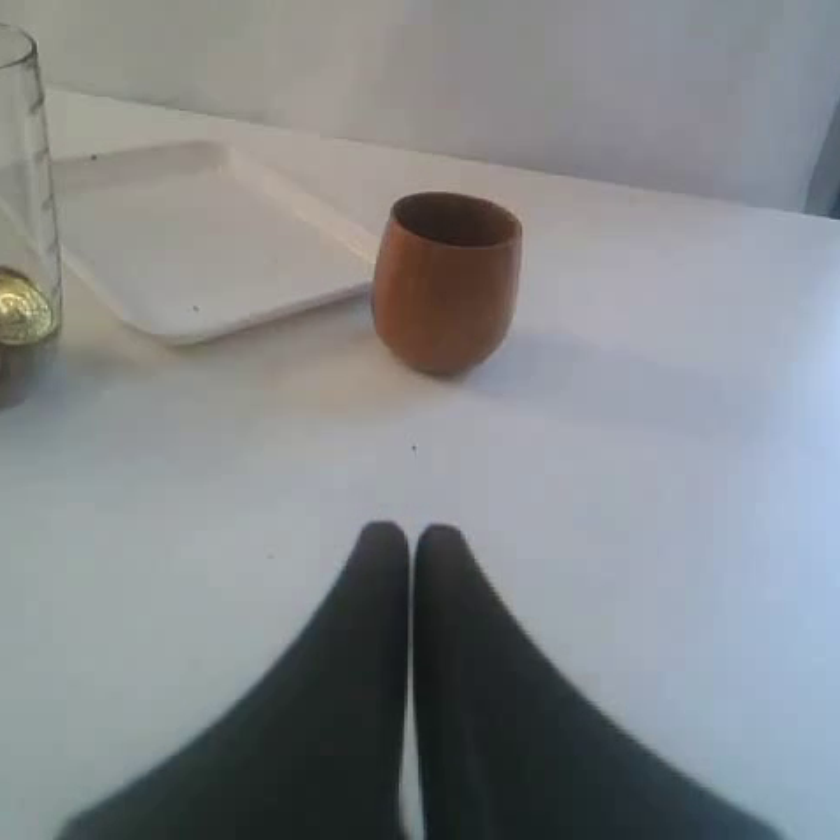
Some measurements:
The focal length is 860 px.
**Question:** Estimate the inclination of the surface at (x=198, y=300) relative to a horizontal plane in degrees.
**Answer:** 1

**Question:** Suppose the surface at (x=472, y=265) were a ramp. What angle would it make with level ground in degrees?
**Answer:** 83

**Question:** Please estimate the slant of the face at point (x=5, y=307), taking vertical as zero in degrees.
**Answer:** 0

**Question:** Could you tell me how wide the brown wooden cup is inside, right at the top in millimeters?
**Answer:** 60

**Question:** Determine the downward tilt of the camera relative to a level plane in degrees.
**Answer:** 37

